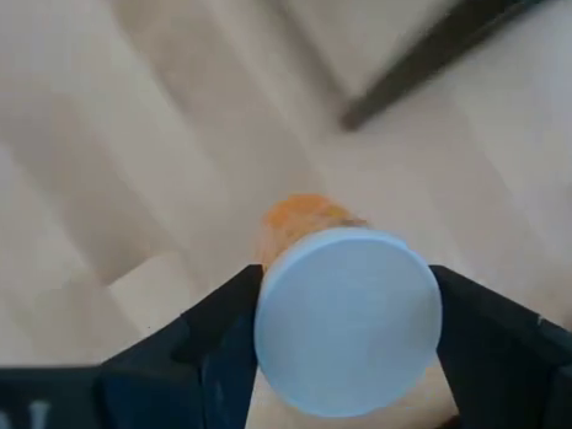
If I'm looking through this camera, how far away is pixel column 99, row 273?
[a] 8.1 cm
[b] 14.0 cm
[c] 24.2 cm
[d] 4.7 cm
c
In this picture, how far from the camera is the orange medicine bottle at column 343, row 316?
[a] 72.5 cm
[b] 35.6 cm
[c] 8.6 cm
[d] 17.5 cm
c
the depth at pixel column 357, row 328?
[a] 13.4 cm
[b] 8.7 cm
b
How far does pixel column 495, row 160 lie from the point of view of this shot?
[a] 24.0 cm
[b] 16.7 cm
a
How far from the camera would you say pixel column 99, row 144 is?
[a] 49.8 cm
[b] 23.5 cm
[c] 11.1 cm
b
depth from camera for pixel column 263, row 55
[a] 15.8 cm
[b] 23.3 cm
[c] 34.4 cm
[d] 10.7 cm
b
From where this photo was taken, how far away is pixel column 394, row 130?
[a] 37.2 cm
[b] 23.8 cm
b
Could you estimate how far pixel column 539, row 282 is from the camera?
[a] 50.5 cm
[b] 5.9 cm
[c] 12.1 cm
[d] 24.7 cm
d
